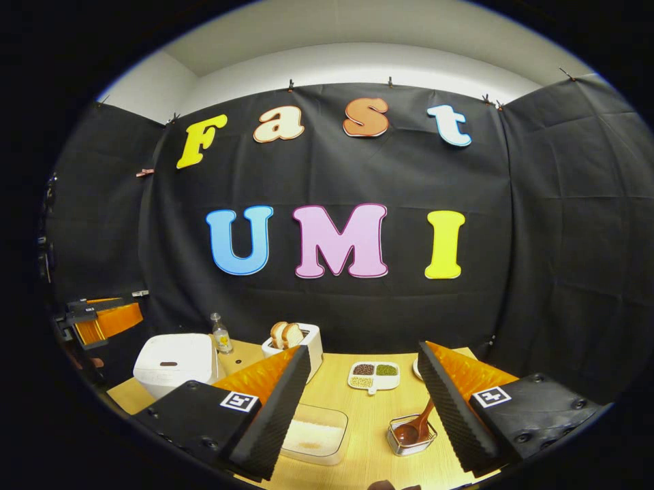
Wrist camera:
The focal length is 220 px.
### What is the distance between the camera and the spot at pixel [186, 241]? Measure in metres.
0.873

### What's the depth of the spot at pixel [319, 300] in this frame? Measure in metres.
0.837

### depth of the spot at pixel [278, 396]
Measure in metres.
0.075

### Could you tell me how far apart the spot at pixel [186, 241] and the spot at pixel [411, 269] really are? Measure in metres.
0.999

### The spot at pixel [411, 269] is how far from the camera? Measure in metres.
0.785

